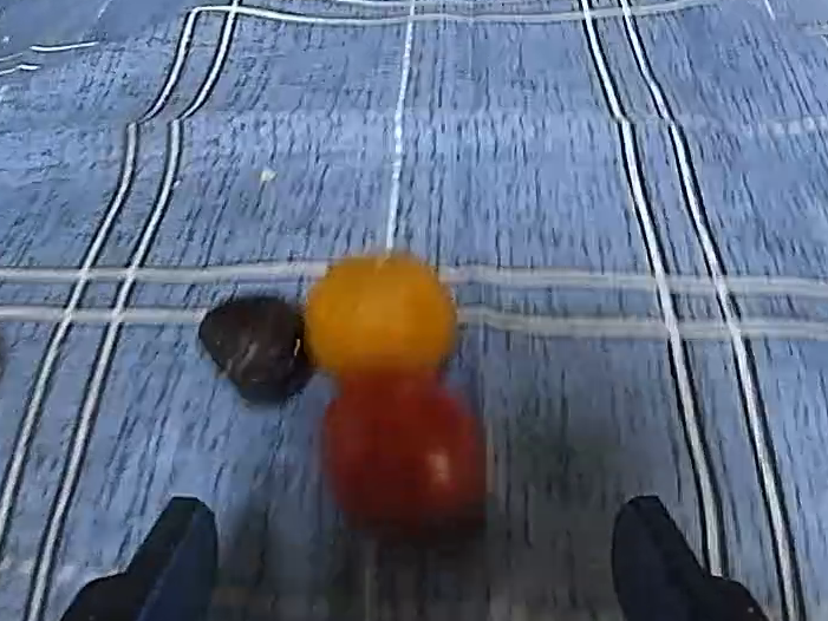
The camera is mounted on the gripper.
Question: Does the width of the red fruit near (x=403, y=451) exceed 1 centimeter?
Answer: yes

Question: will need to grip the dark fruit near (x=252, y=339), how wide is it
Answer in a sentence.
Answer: I'd put it at 1.9 centimeters.

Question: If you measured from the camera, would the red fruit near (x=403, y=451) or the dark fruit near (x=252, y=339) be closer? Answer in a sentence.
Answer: The red fruit sits closer.

